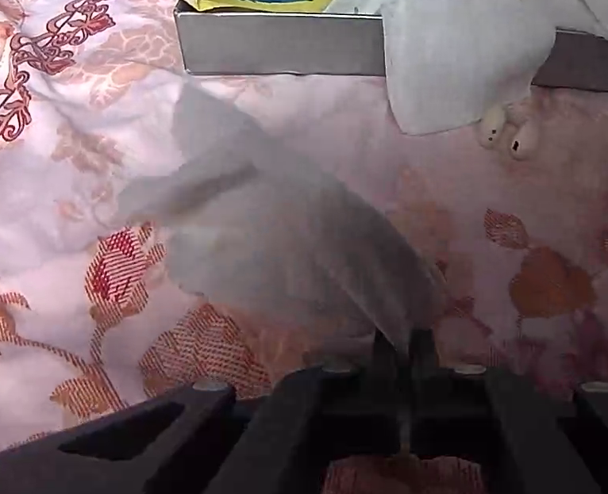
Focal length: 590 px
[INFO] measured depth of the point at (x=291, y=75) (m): 0.29
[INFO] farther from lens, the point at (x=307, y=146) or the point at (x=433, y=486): point at (x=307, y=146)
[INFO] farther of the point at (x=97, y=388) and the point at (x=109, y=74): point at (x=109, y=74)
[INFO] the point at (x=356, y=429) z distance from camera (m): 0.10
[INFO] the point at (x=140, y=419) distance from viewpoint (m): 0.09
